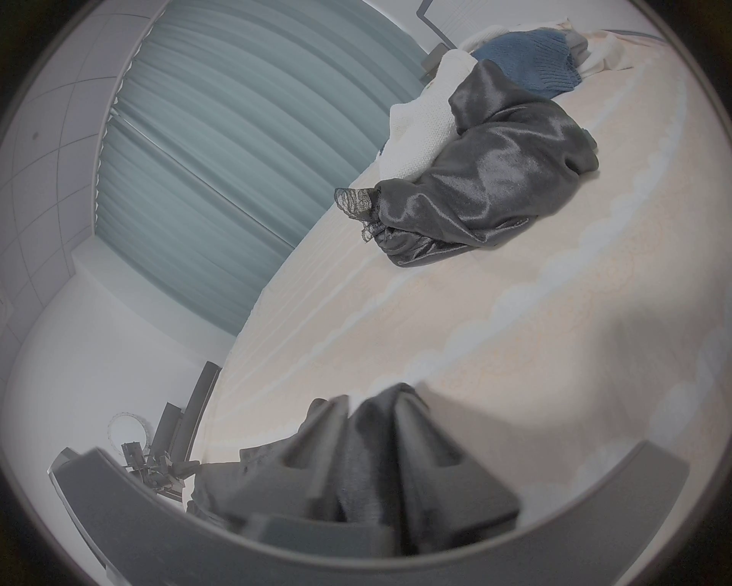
> depth check: point (532, 273) vs point (301, 358), which is farther
point (301, 358)
> How much distance lies between point (532, 273) and point (232, 409), point to point? Answer in cm.
57.0
> What's the camera's distance to point (311, 272)? Answer in cm.
44.2
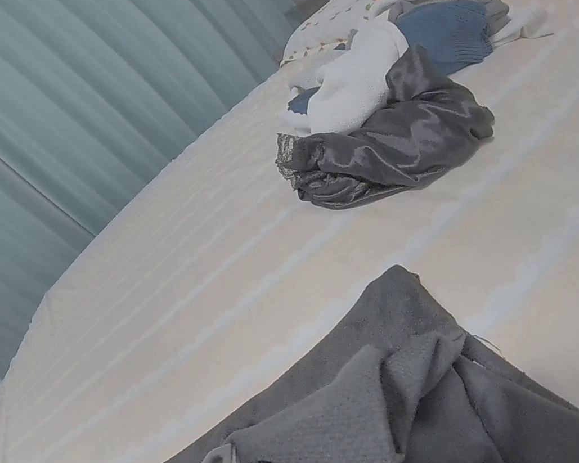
> depth check: point (80, 318) vs point (149, 350), which is farther
point (80, 318)
> How much distance lies between point (49, 100) and point (80, 318), point to point? Answer in cm.
116.3
> What's the camera's distance to point (371, 64)? Answer in cm.
30.1
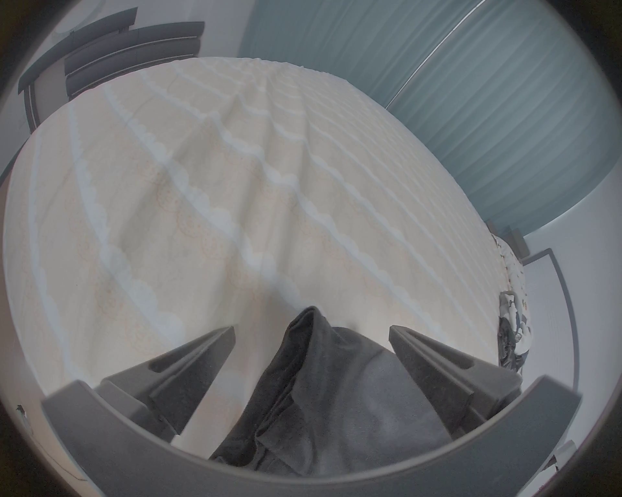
> depth check: point (444, 225) vs point (254, 169), which is farther
point (444, 225)
> How much distance lies between point (305, 189) and point (444, 225), point to point? Answer in cm.
35.7
> What's the camera's distance to point (243, 211)? Answer in cm.
13.1
